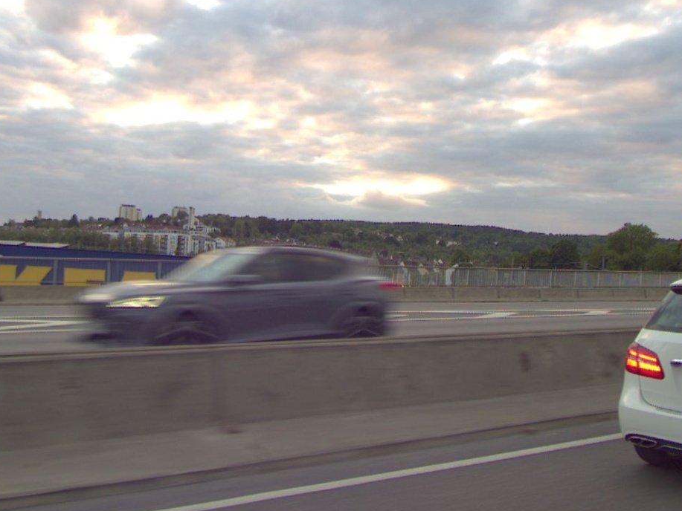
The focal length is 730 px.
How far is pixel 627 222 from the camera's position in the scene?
189 inches

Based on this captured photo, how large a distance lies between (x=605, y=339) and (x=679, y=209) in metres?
0.85

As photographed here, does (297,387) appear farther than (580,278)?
No

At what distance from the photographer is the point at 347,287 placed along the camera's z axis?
32.8 ft

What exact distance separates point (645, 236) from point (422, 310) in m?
6.15

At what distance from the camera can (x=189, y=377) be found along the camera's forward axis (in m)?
5.79

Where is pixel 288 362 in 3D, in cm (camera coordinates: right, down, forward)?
(-48, 91, 642)

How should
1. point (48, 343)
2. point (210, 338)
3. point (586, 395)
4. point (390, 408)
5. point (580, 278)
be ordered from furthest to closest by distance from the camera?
1. point (580, 278)
2. point (48, 343)
3. point (210, 338)
4. point (390, 408)
5. point (586, 395)

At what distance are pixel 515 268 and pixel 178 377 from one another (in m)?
34.5

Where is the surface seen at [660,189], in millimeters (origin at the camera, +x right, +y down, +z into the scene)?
(1892, -374, 4647)

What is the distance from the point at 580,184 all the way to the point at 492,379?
344 centimetres

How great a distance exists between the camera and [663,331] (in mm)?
4582

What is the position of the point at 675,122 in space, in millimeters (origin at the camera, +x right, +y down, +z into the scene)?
(1934, -746, 4553)

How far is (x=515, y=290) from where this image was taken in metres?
32.4

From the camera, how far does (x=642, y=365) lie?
4.59m

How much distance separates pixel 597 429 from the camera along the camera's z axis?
4.75 meters

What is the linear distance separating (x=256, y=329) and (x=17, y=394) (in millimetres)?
4259

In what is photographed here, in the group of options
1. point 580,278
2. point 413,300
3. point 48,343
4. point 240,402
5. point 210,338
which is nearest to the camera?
point 240,402

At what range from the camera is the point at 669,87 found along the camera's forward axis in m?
4.52

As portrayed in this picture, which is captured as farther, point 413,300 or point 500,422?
point 413,300

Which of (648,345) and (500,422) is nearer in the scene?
(648,345)

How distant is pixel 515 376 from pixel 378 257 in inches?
121

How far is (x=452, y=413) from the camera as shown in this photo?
7.19m
